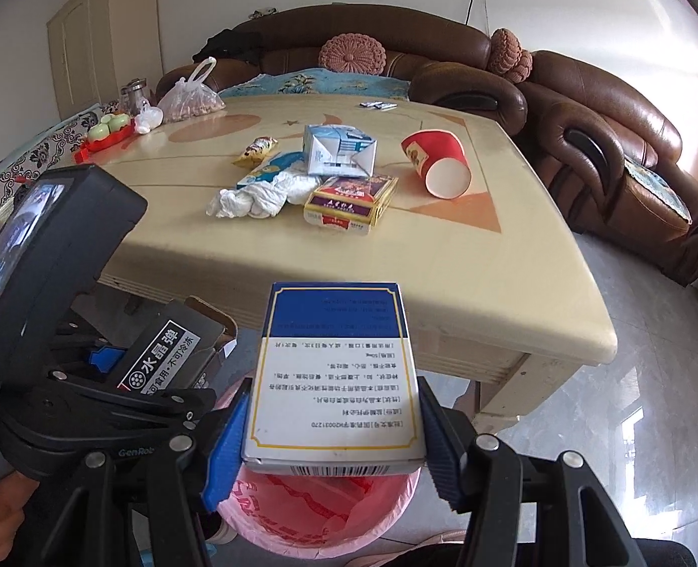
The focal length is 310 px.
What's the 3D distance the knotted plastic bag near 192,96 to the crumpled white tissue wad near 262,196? 658 millimeters
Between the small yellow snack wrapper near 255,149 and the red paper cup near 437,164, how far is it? 218 millimeters
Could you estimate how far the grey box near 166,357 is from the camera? 161 millimeters
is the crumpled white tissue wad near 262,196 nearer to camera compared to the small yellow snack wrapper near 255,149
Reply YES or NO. YES
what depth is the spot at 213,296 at 265 millimeters
